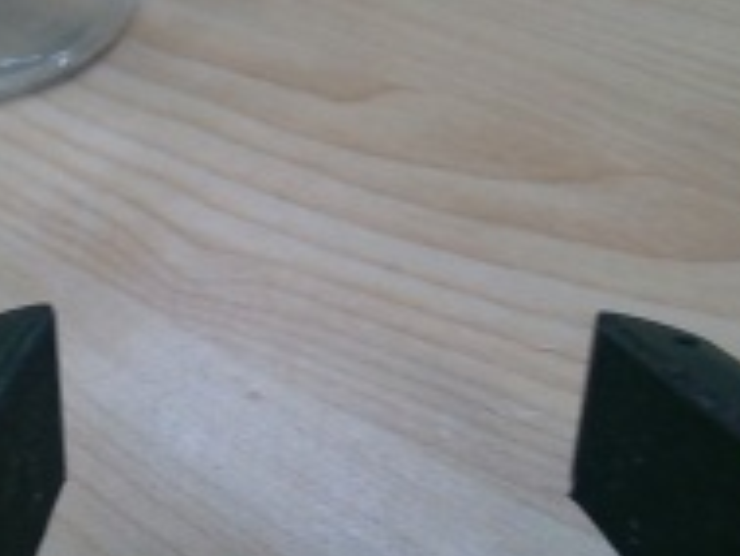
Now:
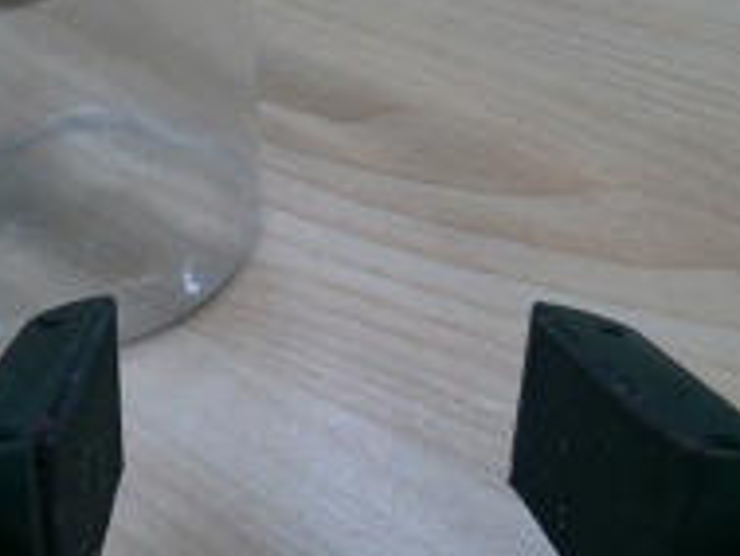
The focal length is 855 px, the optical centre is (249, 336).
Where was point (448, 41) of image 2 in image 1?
[445, 16]
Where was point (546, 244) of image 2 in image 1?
[562, 235]
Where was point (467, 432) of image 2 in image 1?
[500, 445]
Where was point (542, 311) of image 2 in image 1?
[608, 320]
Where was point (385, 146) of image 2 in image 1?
[385, 129]
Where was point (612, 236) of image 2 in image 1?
[631, 226]
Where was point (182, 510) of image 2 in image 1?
[190, 540]
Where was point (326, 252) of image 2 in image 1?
[329, 244]
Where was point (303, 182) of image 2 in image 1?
[299, 167]
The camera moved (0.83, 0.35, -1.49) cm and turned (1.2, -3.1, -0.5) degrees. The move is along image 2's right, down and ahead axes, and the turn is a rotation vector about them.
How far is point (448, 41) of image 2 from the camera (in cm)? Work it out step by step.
Match in image 1: (445, 16)
Lens distortion: small
Without the rotation = (445, 16) rotated by (-1.2, 3.1, 0.5) degrees = (495, 34)
Shift in x = 495 − 448 = 47 px
Pixels from centre = 495 − 249 = 246 px
Depth = (focal length × move right − pixels from centre × move ahead) ÷ shift = (855 × 0.83 − 246 × (-1.49)) ÷ 47 = (709.65 − (-366.54)) ÷ 47 = 1076.19 ÷ 47 = 22.9 cm
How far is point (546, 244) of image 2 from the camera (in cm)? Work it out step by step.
Match in image 1: (562, 235)
Lens distortion: small
Without the rotation = (562, 235) rotated by (-1.2, 3.1, 0.5) degrees = (616, 254)
Shift in x = 616 − 546 = 70 px
Pixels from centre = 616 − 249 = 367 px
Depth = (focal length × move right − pixels from centre × move ahead) ÷ shift = (855 × 0.83 − 367 × (-1.49)) ÷ 70 = (709.65 − (-546.83)) ÷ 70 = 1256.48 ÷ 70 = 17.9 cm
